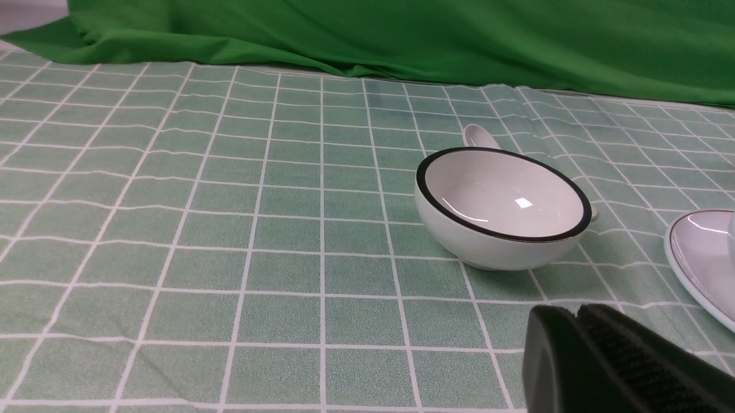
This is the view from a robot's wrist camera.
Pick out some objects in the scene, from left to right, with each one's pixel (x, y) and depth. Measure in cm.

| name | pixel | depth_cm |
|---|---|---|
| white spoon | [474, 135] | 48.5 |
| white bowl | [492, 209] | 37.1 |
| green cloth | [681, 50] | 64.7 |
| white plate | [696, 246] | 38.5 |

